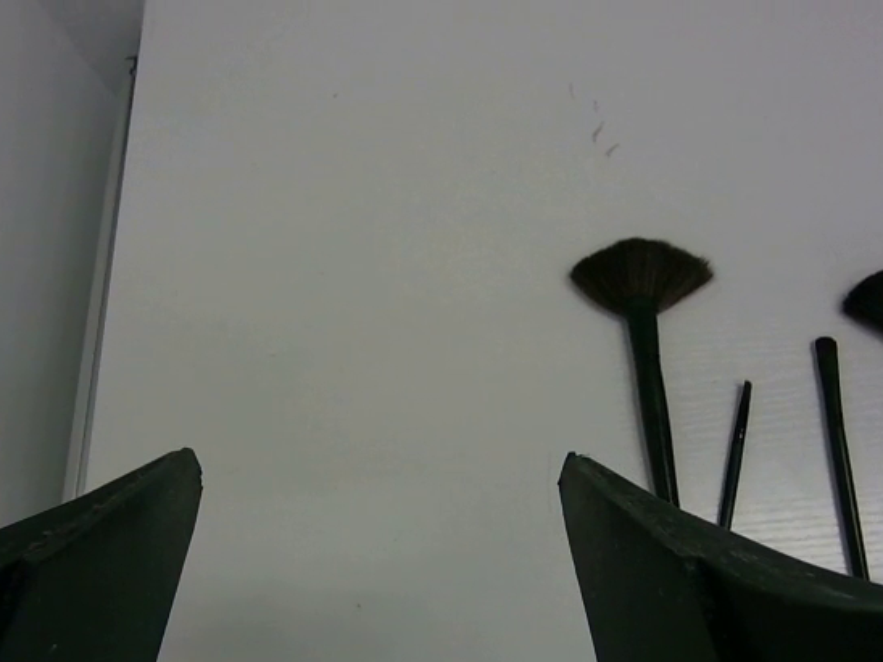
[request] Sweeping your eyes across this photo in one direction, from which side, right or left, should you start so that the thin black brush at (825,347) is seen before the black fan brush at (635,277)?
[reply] right
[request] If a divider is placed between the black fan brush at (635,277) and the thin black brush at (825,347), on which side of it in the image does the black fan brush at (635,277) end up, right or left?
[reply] left
